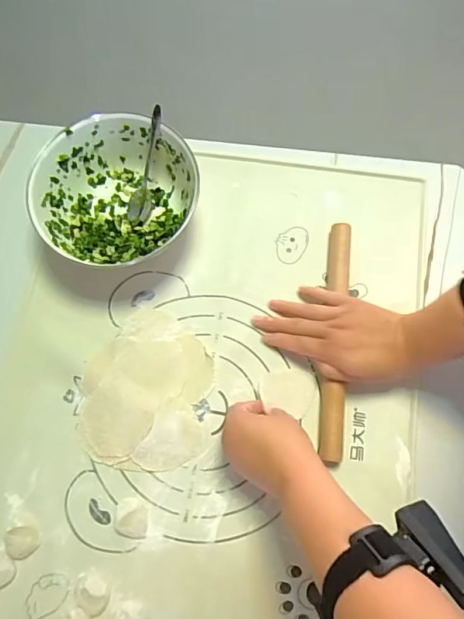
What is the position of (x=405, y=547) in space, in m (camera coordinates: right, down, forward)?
(0.131, 0.179, 0.337)

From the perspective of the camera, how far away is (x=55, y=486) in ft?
1.686

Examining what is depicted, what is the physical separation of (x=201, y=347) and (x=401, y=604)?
0.334 metres

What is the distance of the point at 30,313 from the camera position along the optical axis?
0.587 m

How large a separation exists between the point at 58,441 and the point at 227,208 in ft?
1.180

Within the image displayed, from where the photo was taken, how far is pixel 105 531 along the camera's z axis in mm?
501

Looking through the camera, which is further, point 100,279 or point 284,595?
point 100,279

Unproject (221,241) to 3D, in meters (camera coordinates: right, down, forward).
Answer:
(-0.014, -0.089, 0.586)

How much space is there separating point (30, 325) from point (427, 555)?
0.504 m

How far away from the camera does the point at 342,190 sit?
0.608 m

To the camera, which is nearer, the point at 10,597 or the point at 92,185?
the point at 10,597

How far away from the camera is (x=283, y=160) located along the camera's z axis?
0.616 metres

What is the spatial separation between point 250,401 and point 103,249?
0.833 feet

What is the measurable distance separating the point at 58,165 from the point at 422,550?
55.9cm

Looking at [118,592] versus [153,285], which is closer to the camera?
[118,592]

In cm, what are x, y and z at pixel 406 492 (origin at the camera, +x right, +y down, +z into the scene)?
(19.4, 20.3, 49.7)

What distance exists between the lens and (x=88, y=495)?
0.513 m

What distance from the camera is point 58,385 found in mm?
550

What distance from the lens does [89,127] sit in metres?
0.564

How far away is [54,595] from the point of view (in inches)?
19.06

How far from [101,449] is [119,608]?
0.163m
